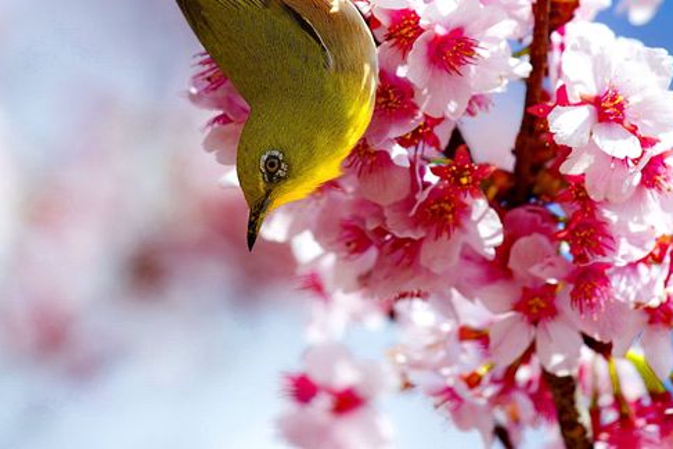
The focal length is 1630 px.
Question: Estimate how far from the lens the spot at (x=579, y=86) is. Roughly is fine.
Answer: ~456 millimetres.

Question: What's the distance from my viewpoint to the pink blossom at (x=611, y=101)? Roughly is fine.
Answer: ~451 millimetres.

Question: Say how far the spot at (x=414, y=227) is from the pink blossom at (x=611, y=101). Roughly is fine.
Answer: ~70 millimetres.

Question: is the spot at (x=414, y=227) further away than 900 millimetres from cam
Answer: No.

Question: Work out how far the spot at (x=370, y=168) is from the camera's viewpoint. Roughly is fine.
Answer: ~467 millimetres.

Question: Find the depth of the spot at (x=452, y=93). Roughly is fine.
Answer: ~459 millimetres.

